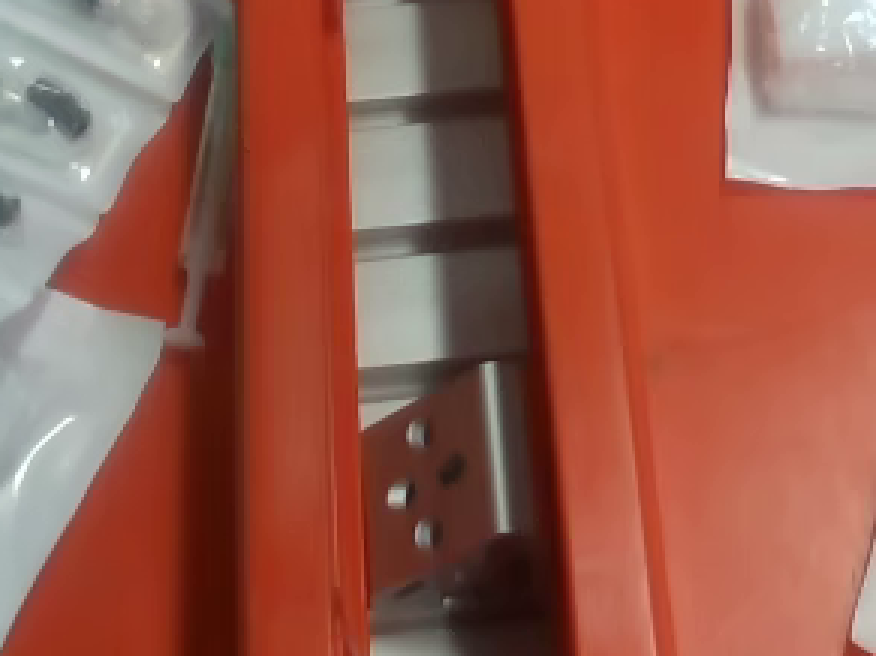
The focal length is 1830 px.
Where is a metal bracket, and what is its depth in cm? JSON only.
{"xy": [450, 504], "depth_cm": 39.4}
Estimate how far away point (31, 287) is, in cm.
43.0
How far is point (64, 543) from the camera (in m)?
0.416
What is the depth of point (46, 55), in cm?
46.9
